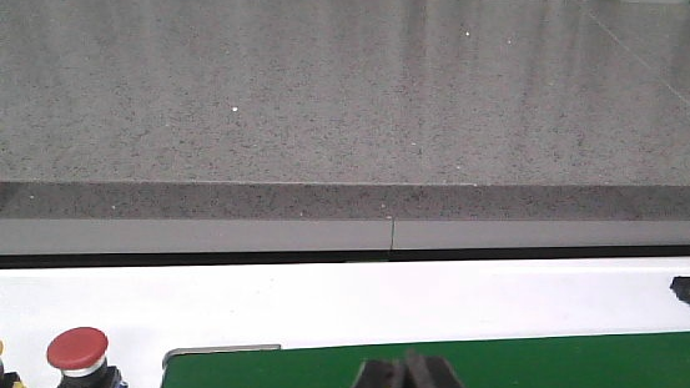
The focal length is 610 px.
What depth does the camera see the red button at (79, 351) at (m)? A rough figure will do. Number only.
0.42
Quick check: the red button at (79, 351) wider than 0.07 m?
No.
